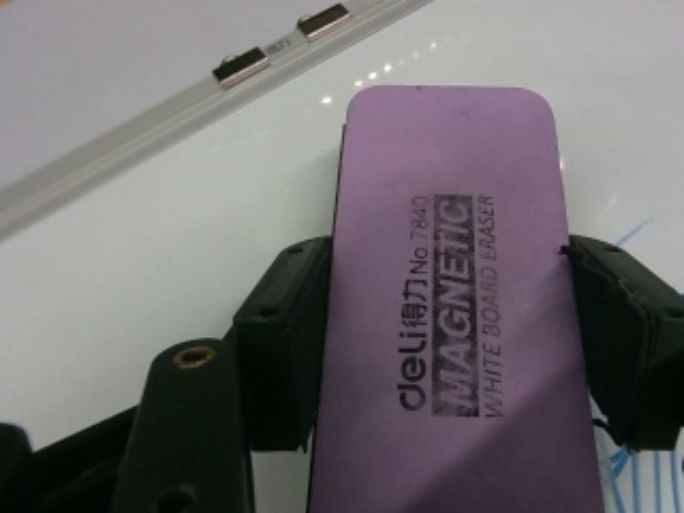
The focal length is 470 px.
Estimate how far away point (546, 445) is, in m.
0.076
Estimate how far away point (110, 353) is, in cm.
12.4
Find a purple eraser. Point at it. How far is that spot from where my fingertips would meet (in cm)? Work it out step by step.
Where the fingertips would meet: at (443, 287), depth ~ 11.4 cm
Purple eraser: at (456, 428), depth ~ 7.7 cm
Forward = object depth - fingertip depth = 7.7 - 11.4 = -3.7 cm
Right of the fingertips ~ -0.1 cm
Down from the fingertips ~ 2.1 cm
Distance = sqrt(forward**2 + right**2 + down**2) = sqrt((-3.7)**2 + (-0.1)**2 + 2.1**2) = 4.3 cm
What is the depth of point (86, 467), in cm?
6.0
